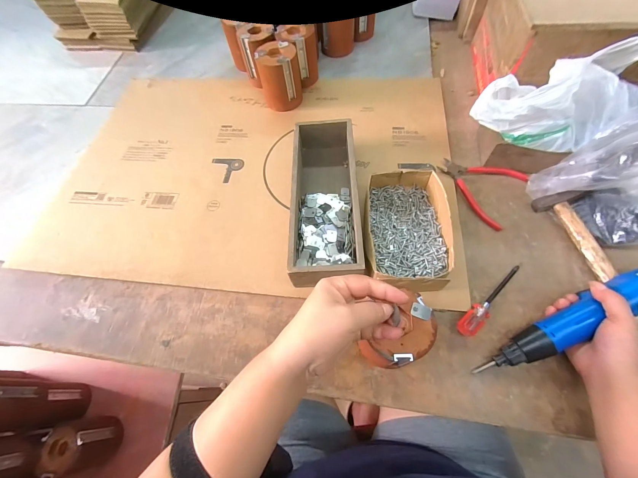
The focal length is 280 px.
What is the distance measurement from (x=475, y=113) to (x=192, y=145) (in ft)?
1.670

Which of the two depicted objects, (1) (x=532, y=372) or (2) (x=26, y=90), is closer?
(1) (x=532, y=372)

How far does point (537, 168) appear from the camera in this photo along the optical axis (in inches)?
18.05

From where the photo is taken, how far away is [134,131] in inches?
23.50

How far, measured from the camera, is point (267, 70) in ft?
1.712

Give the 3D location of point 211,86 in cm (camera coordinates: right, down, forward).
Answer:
(-24.9, -35.2, 65.1)

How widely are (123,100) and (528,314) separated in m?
0.887

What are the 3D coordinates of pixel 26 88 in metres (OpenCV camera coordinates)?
(-0.720, -0.370, 0.694)

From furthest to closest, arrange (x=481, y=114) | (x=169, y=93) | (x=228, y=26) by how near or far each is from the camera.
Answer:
(x=169, y=93) > (x=228, y=26) > (x=481, y=114)

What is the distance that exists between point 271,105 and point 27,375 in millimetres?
756

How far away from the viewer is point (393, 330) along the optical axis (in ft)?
0.822

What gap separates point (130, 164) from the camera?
55.1cm

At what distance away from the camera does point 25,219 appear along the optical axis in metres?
0.509

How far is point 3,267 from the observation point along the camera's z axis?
45.4cm

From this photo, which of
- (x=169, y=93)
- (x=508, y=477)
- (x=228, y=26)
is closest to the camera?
(x=508, y=477)

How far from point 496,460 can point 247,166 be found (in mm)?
576

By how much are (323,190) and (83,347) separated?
430 mm

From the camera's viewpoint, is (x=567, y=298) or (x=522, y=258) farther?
(x=522, y=258)

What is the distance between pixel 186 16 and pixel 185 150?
558 millimetres

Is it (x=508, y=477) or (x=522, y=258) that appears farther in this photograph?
(x=522, y=258)

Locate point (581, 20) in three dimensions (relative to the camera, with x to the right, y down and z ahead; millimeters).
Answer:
(316, -264, 340)

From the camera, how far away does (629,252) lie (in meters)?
0.422

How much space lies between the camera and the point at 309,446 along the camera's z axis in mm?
382
